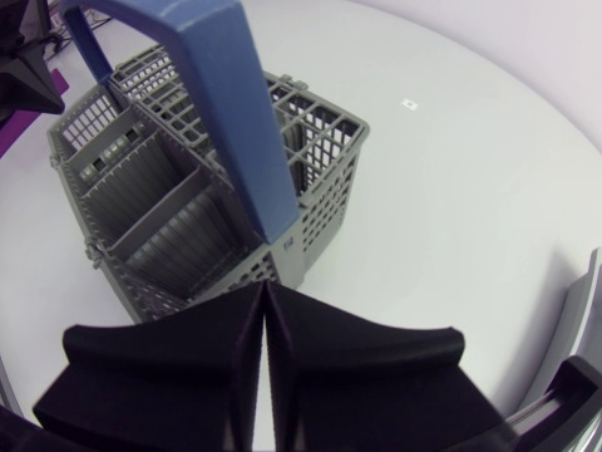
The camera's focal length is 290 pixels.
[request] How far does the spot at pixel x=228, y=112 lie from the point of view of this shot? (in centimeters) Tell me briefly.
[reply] Somewhere near 6.1 centimetres.
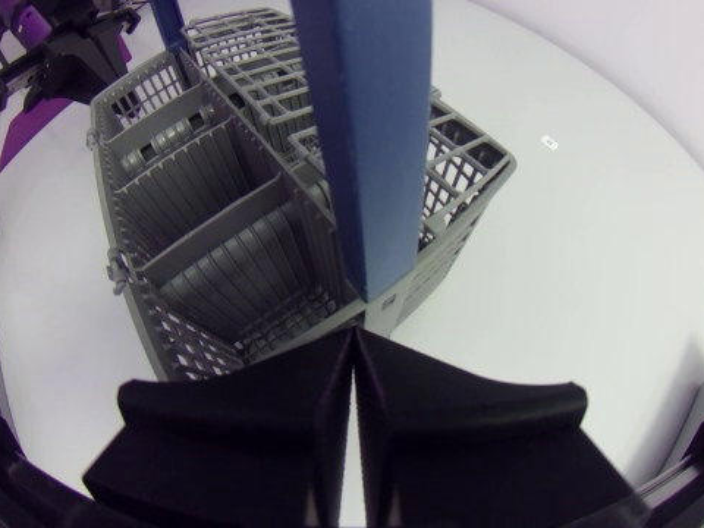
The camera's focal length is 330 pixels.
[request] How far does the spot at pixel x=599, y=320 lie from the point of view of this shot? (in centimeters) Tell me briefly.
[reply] Somewhere near 20.2 centimetres.
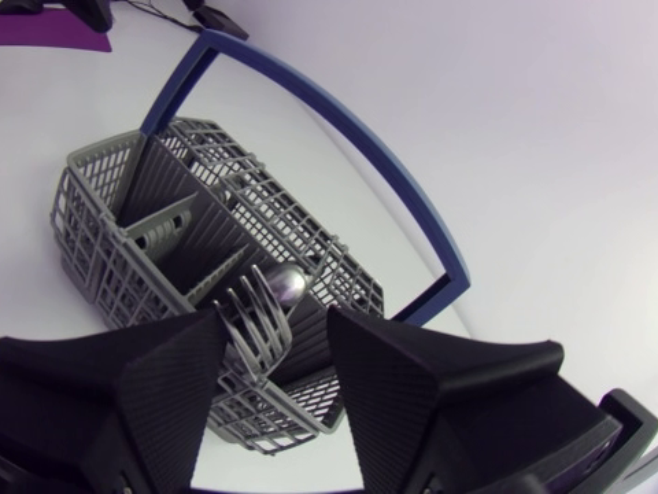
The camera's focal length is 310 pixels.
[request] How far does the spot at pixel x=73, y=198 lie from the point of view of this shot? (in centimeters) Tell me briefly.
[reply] Somewhere near 13.5 centimetres.
